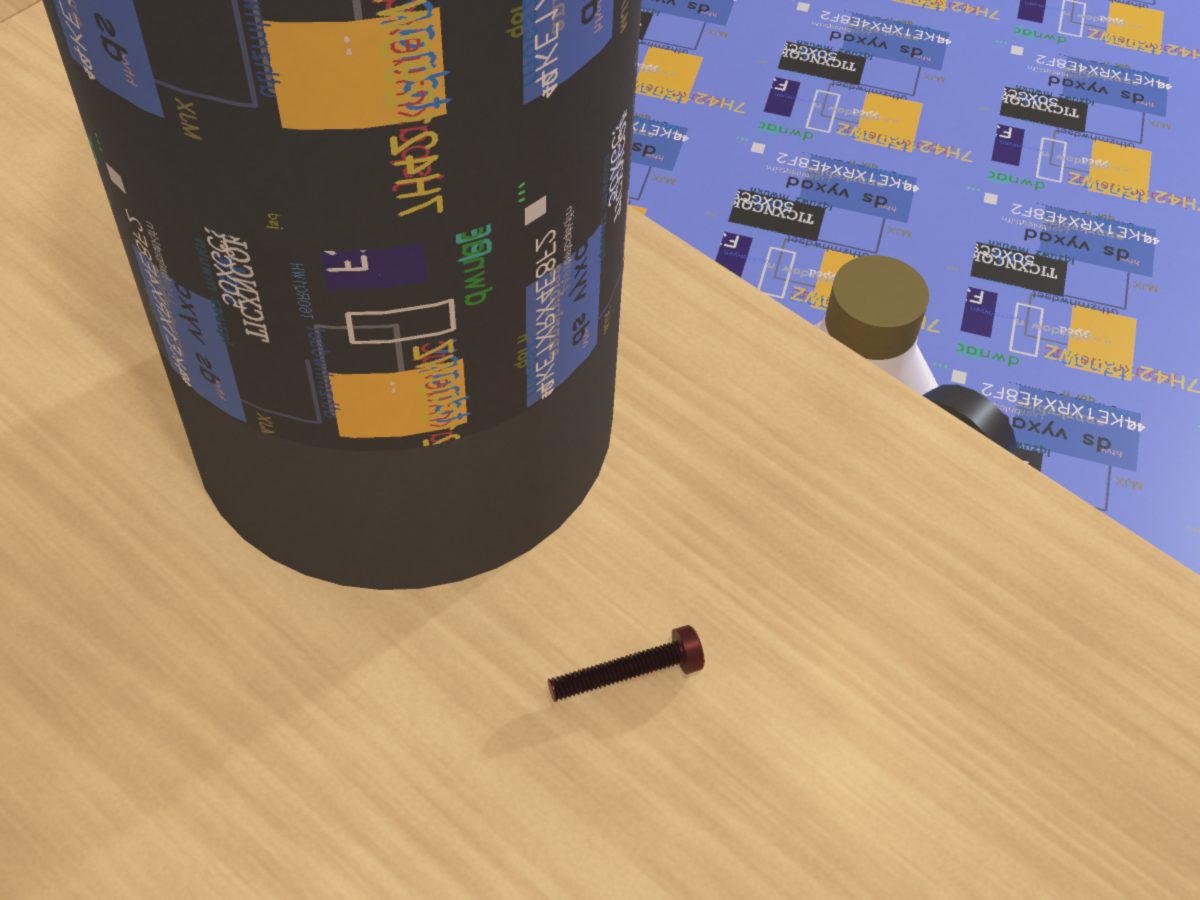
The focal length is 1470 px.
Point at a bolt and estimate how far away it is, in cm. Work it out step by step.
Position in the image: (633, 665)
Endpoints: (551, 694), (701, 644)
Apparent size = √((701 − 551)² + (694 − 644)²) = 158 px
True size ≈ 2.5 cm
Distance = focal length × true size / apparent size = 1470 × 2.5 / 158 = 23.3 cm
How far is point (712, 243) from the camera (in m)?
0.895
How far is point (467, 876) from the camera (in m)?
0.218
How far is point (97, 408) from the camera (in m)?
0.265
